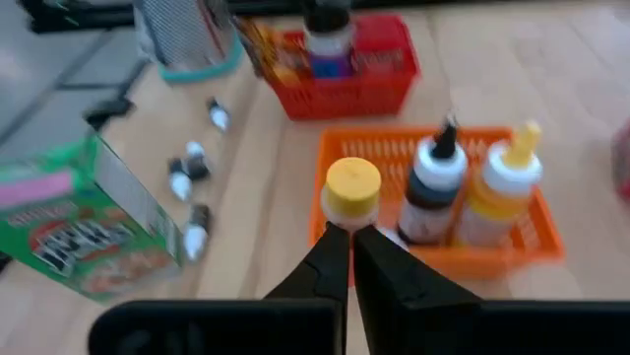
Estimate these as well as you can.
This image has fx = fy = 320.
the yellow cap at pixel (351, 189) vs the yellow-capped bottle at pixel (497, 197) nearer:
The yellow cap.
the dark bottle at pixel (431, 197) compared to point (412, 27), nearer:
The dark bottle at pixel (431, 197).
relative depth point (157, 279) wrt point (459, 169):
77 mm.
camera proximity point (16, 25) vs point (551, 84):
Point (551, 84).
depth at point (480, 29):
453 mm.
